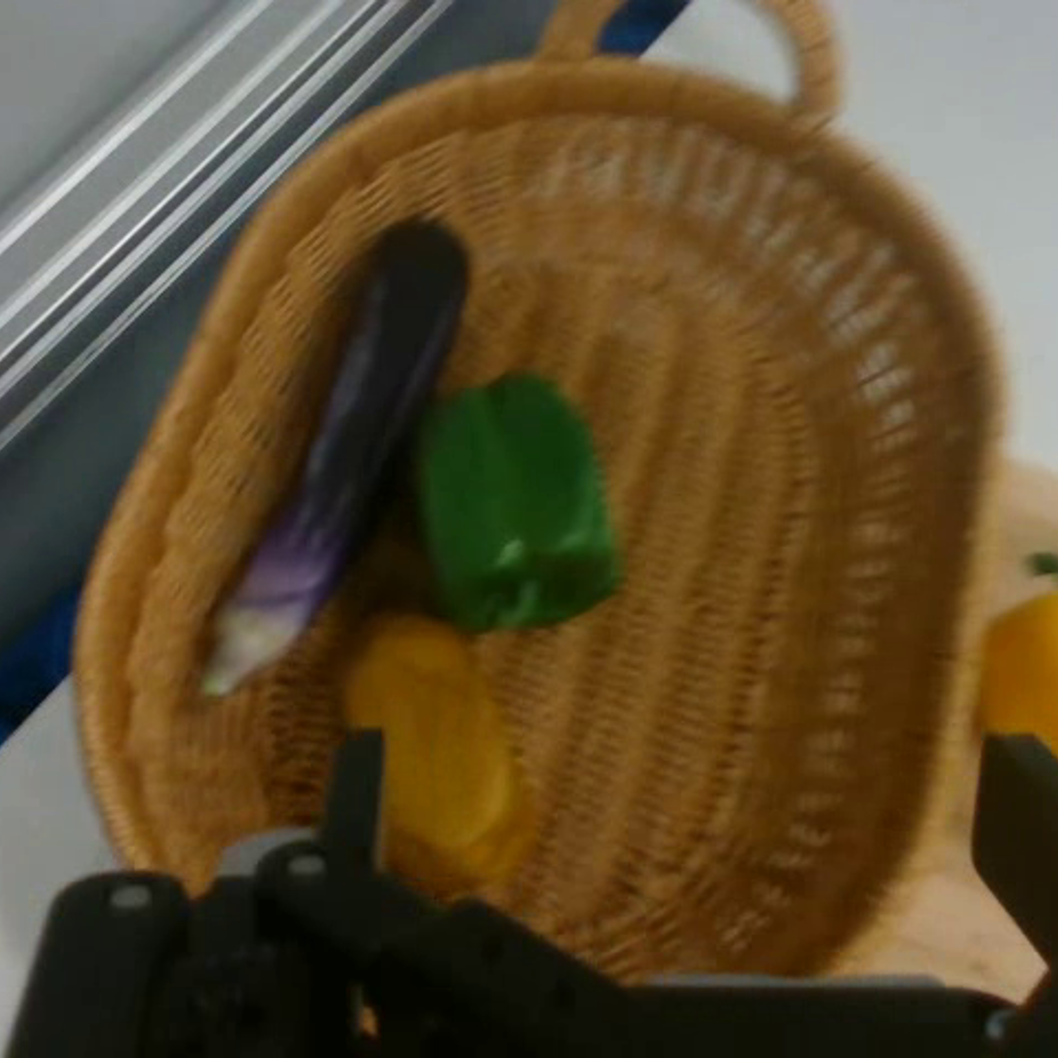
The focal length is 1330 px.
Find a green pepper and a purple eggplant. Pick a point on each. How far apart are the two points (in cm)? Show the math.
Green pepper: at (508, 508), depth: about 42.6 cm
Purple eggplant: at (366, 422), depth: about 47.0 cm
Gap in the image plane: about 5.7 cm
Depth gap = 47.0 - 42.6 = 4.4 cm
Distance = sqrt(gap in the image plane^2 + depth gap^2) = sqrt(5.7^2 + 4.4^2) = 7.2 cm
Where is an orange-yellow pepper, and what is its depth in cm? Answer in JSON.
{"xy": [433, 739], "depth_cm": 40.9}
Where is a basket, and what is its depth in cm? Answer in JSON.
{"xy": [893, 422], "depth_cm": 46.1}
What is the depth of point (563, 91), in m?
0.479
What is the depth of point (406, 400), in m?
0.475
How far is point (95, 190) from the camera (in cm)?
56.7
